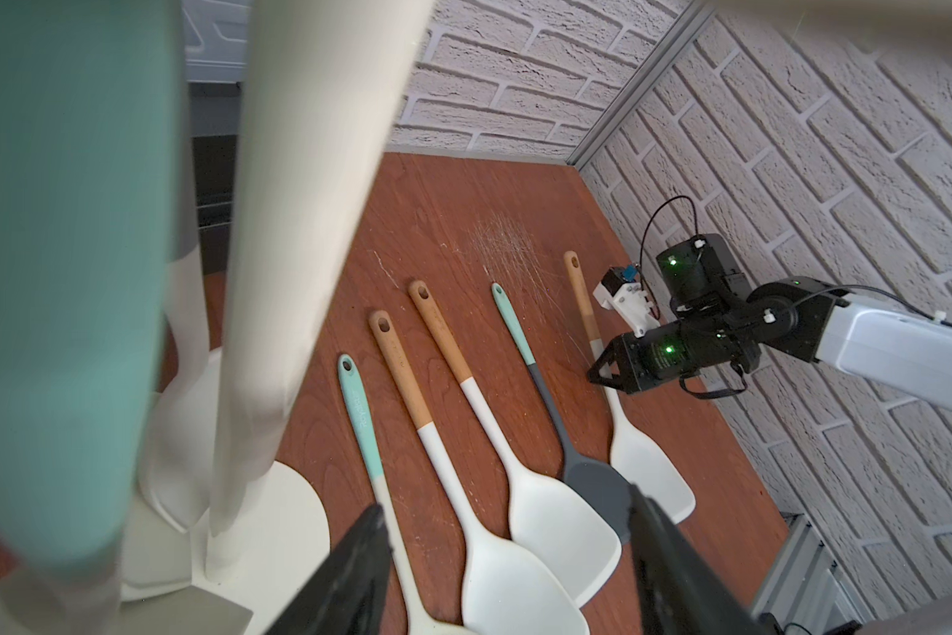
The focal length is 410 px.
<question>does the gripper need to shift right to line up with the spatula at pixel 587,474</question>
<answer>Yes.</answer>
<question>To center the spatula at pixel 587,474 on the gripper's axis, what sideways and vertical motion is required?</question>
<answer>Right by 0.08 meters, down by 0.32 meters.</answer>
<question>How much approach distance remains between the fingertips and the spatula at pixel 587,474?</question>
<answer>0.27 meters.</answer>
